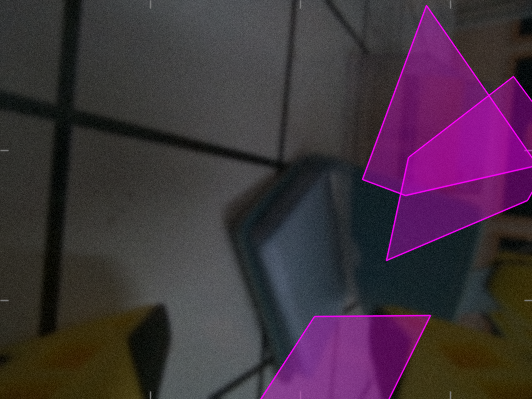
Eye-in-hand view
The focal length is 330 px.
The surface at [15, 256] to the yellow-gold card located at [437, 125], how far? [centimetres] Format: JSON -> {"answer_cm": 25.6}
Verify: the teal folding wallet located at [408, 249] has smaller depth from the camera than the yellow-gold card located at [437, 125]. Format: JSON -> {"answer": true}
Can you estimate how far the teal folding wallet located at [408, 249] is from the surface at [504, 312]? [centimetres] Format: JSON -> {"answer_cm": 5.6}
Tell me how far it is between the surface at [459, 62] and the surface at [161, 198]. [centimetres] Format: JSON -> {"answer_cm": 79.3}
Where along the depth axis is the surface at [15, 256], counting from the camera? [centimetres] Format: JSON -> {"answer_cm": 7.3}
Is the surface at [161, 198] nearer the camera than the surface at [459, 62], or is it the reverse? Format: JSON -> {"answer": "surface at [161, 198]"}
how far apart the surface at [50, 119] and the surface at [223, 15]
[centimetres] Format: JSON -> {"answer_cm": 7.5}
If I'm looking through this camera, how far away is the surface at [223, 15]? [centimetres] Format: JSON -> {"answer_cm": 12.1}
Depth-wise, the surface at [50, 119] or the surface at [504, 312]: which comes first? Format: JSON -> {"answer": "surface at [50, 119]"}
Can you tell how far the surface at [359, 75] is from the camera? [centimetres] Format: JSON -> {"answer_cm": 22.4}
